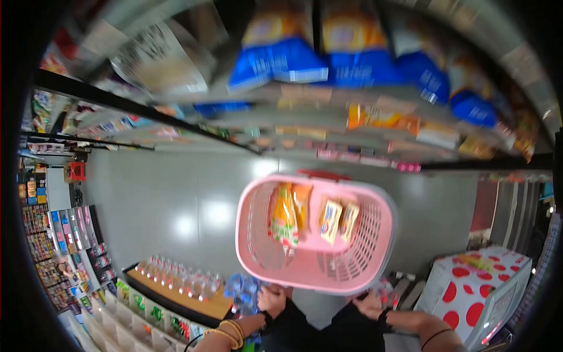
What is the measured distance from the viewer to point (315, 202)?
647 mm

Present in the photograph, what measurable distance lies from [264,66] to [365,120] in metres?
0.248

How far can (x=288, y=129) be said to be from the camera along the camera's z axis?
1.713ft

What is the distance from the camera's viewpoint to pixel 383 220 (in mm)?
422

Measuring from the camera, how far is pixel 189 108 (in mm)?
384

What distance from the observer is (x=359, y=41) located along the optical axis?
14.0 centimetres

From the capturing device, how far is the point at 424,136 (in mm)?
338

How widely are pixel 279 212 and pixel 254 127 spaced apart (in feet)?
0.987

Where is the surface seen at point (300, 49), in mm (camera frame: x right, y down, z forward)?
(8, -121, 147)

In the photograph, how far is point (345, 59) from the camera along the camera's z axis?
154 mm

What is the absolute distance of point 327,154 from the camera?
91.2 cm

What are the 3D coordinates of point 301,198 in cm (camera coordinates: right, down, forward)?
(3.2, 9.2, 63.6)

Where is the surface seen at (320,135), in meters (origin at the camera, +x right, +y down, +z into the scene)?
(0.088, -0.114, 0.546)

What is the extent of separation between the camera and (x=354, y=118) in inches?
13.81

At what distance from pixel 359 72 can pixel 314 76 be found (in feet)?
0.163

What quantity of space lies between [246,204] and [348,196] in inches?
14.54
